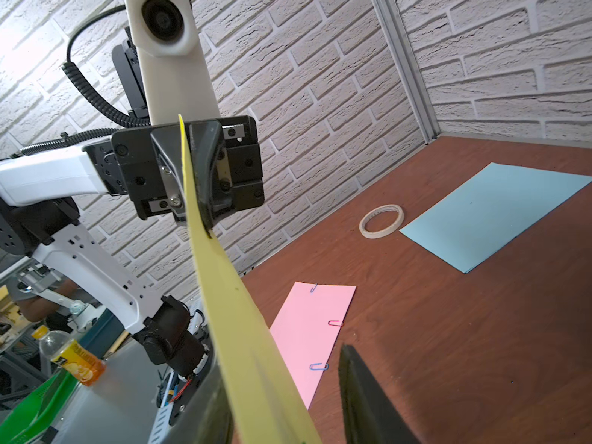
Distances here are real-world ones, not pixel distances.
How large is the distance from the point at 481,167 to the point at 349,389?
1.789ft

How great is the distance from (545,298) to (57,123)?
962mm

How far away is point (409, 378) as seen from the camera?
11.30 inches

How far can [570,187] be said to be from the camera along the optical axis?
1.153ft

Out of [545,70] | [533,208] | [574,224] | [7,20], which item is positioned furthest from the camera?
[7,20]

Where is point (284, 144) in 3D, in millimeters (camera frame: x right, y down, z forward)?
(-34, -201, 700)

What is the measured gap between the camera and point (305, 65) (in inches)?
25.50

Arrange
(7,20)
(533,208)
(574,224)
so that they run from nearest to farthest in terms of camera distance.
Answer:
1. (574,224)
2. (533,208)
3. (7,20)

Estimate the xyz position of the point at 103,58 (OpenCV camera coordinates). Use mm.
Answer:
(-448, -354, 570)

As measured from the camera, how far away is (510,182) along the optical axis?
420mm

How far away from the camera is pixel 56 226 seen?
0.369m

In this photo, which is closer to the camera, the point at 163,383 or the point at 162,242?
the point at 163,383

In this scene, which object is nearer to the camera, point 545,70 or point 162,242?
point 545,70

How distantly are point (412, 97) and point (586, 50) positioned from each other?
1.176 ft

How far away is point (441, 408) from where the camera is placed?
252mm

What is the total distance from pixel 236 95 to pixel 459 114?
1.835ft

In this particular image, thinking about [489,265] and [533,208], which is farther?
[533,208]

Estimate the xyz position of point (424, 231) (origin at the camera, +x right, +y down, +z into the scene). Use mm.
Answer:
(221, 14, 444)

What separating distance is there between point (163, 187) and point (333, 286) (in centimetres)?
35.7

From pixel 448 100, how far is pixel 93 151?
2.416 feet

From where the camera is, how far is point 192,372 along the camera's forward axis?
49.0 cm

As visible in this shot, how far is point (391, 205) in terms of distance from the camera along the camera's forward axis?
0.550 meters

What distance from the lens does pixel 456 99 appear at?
2.018 ft
